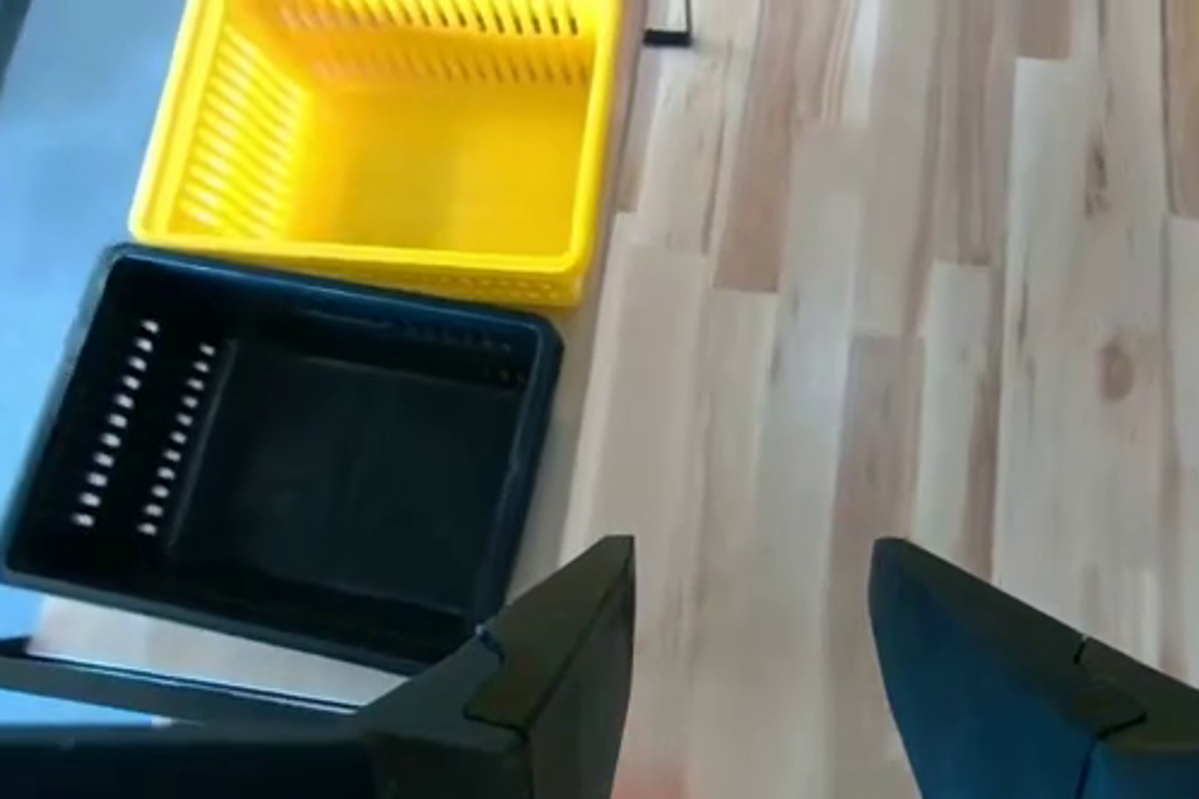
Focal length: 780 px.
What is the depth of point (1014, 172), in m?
0.47
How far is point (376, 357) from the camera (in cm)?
28.8
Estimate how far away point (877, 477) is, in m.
0.44
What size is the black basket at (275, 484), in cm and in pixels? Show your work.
True span ≈ 15.5 cm
Edges: (50, 399), (525, 507)
Apparent span = sqrt((525 - 50)^2 + (507 - 399)^2) = 487 px
